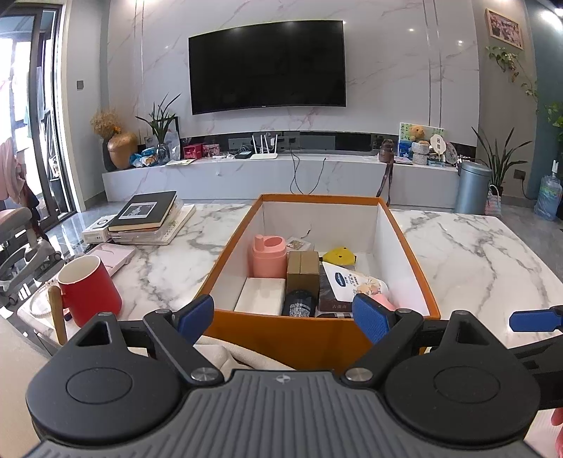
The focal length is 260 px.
**how far apart the red mug at x=88, y=290 and the white flat box at x=260, y=296
Give it in m. Use a full sentence.**
The direct distance between the red mug and the white flat box at x=260, y=296 works out to 0.247m.

**Ignore everything else; how wide is the pink cup? Give it in m. Tell me briefly.**
Measured across, the pink cup comes to 0.050m.

**From the camera's point of view, is the yellow toy or the white pouch farther away? Use a full sentence.**
Between the white pouch and the yellow toy, the more distant from the lens is the yellow toy.

**Given the brown carton and the orange box at x=316, y=340, return the one closer to the camera. Use a full sentence.**
When the brown carton and the orange box at x=316, y=340 are compared by distance to the camera, the closer is the orange box.

**How far away does the red mug sit from the point where this was shot? Give it in m. Tell me briefly.**
The red mug sits 0.285m from the camera.

**How far is the counter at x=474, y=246 to the orange box at x=316, y=340? Give it in m. Use a full sentence.**
The real-world distance between the counter and the orange box at x=316, y=340 is approximately 0.509m.

